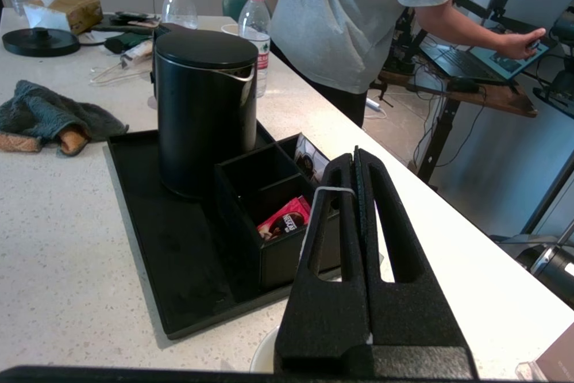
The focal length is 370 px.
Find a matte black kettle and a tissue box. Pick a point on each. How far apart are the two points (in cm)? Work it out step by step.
Matte black kettle: pixel (203, 58), depth ≈ 40.7 cm
Tissue box: pixel (73, 12), depth ≈ 84.7 cm
Gap across the image ≈ 51.2 cm
Depth gap = 84.7 - 40.7 = 44.0 cm
Total distance = √(gap across the image² + depth gap²) = √(51.2² + 44.0²) = 67.5 cm
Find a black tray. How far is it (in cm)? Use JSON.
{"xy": [203, 275], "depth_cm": 39.7}
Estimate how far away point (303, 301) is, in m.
0.075
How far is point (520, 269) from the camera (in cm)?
48.4
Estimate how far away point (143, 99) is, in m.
0.697
